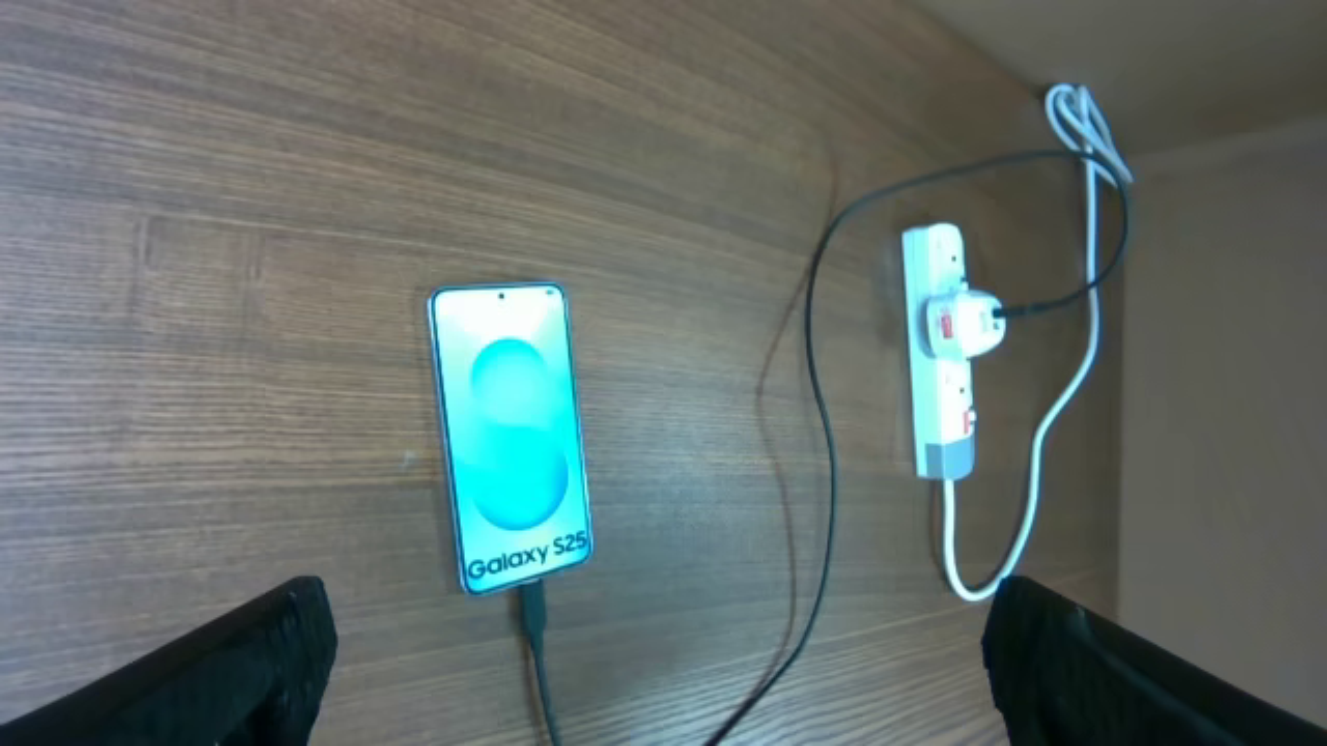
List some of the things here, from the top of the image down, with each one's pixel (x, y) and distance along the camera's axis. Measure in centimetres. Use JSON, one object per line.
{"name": "white plug", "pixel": [965, 324], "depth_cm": 50.1}
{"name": "smartphone", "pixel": [502, 357], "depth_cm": 32.8}
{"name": "white power strip", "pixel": [944, 411], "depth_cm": 53.7}
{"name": "black charging cable", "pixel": [531, 597], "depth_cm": 33.9}

